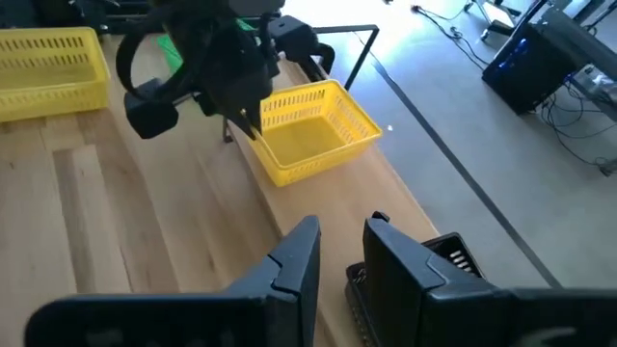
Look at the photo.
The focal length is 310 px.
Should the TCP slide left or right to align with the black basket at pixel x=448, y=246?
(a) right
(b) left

(a)

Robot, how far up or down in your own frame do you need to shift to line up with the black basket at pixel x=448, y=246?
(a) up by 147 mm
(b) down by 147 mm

(b)

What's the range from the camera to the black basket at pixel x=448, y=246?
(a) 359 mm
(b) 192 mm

(a)

